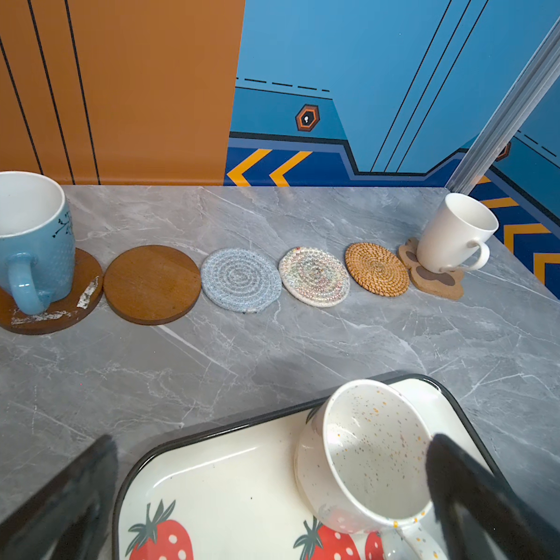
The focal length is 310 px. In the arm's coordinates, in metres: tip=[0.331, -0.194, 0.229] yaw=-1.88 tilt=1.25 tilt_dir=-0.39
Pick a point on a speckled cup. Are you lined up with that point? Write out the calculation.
Speckled cup: at (370, 460)
Where the gripper would land if lowered vertically: (202, 546)
Offset right in the picture ≈ 0.148 m
Offset up in the picture ≈ 0.061 m
Picture right, in the arm's axes = (cos(yaw), sin(yaw)) = (cos(-1.88), sin(-1.88)) = (-0.304, -0.953)
Picture up, in the arm's axes = (-sin(yaw), cos(yaw)) = (0.953, -0.304)
Move = offset right · picture right + offset up · picture up = 0.148 · (-0.304, -0.953) + 0.061 · (0.953, -0.304) = (0.013, -0.160) m
Target = tip + move = (0.331, -0.194) + (0.013, -0.160) = (0.344, -0.354) m
Length of the move = √(0.013² + (-0.160)²) = 0.161 m
Lined up (within 0.02 m)? 0.161 ≥ 0.02, so no
